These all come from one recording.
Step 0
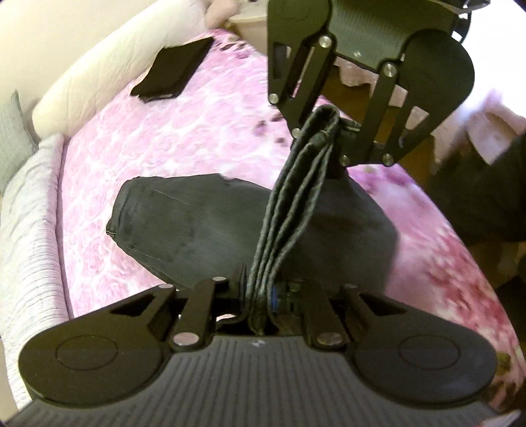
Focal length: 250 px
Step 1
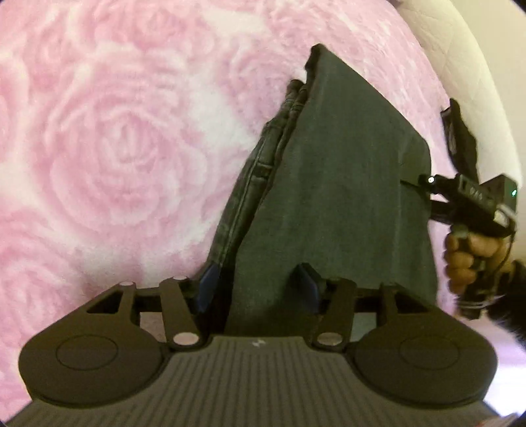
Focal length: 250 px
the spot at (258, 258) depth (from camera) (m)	0.134
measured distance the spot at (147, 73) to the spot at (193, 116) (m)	0.043
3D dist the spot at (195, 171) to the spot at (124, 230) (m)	0.051
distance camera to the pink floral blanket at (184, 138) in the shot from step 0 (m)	0.598
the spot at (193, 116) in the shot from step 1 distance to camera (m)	0.138
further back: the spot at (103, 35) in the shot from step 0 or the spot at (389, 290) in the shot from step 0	spot at (103, 35) in the shot from step 0
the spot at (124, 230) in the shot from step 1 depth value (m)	0.111
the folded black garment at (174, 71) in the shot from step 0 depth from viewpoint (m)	0.703
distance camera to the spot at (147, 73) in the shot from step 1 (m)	0.125
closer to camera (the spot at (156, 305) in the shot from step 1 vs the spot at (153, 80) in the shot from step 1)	spot at (156, 305) in the shot from step 1
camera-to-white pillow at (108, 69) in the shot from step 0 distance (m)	0.710
